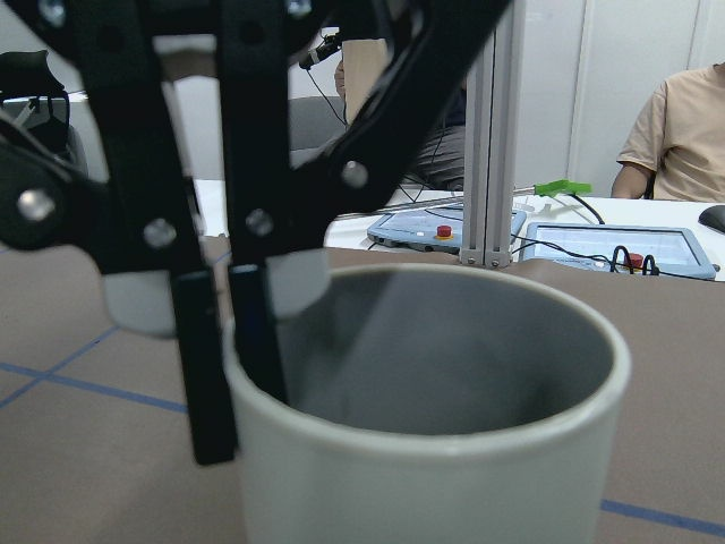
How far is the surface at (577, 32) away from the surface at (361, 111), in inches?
98 in

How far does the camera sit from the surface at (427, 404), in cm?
17 cm

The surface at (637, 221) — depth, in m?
1.14 m

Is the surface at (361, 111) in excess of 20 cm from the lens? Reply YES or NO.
NO

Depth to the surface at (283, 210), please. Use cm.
10 cm

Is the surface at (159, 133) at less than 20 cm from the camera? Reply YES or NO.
YES

